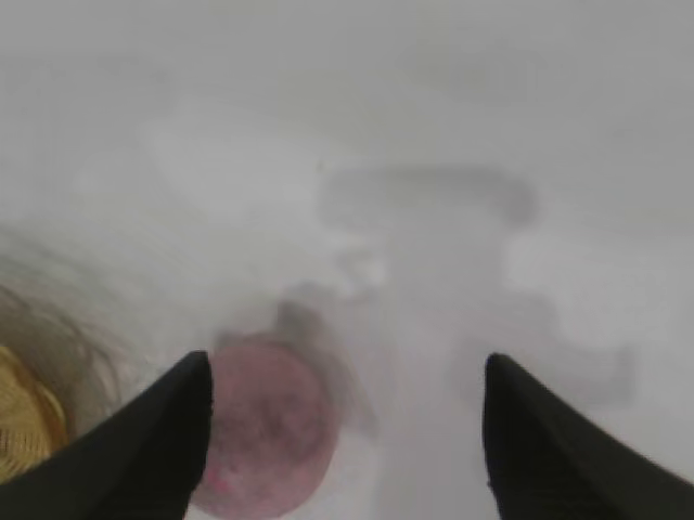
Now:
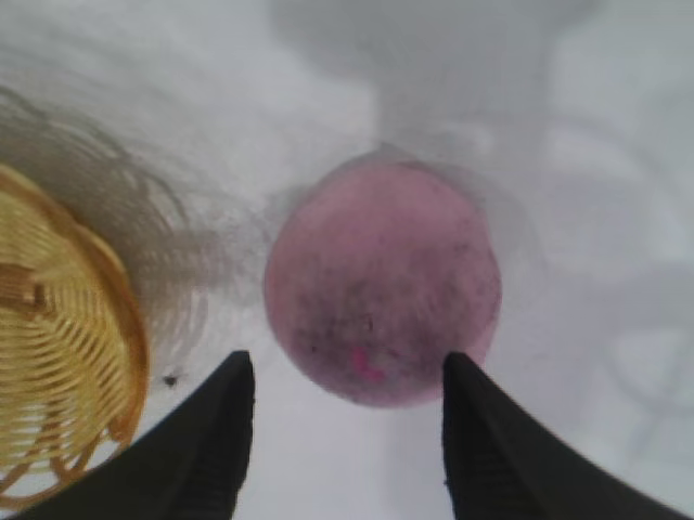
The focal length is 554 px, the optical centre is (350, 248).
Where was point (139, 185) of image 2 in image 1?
[86, 356]
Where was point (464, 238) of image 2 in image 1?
[292, 394]
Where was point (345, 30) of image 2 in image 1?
[235, 258]
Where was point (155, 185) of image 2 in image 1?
[98, 356]
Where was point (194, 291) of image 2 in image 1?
hidden
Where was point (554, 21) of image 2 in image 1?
[361, 257]
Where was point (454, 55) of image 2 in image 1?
[303, 275]
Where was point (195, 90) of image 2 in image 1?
[135, 291]
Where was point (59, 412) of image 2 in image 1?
out of view
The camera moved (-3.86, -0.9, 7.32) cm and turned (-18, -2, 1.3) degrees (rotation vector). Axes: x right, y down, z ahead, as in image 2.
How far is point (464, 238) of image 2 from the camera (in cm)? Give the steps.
In image 1: (292, 394)
Lens distortion: small
Corrected for the turn = (292, 394) rotated by (18, 2, -1.3) degrees = (314, 218)
Disparity in x = 314 - 464 = -150 px
Pixels from centre = 314 - 350 = -36 px
Depth = (focal length * move right - pixels from centre * move ahead) / disparity = (554 * (-3.86) - (-36) * 7.32) / (-150) = (-2138.44 - (-263.52)) / (-150) = -1874.92 / (-150) = 12.5 cm
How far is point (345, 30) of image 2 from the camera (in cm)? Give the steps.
In image 1: (235, 258)
Lens distortion: small
Corrected for the turn = (235, 258) rotated by (18, 2, -1.3) degrees = (249, 82)
Disparity in x = 249 - 345 = -96 px
Pixels from centre = 249 - 350 = -101 px
Depth = (focal length * move right - pixels from centre * move ahead) / disparity = (554 * (-3.86) - (-101) * 7.32) / (-96) = (-2138.44 - (-739.32)) / (-96) = -1399.12 / (-96) = 14.6 cm
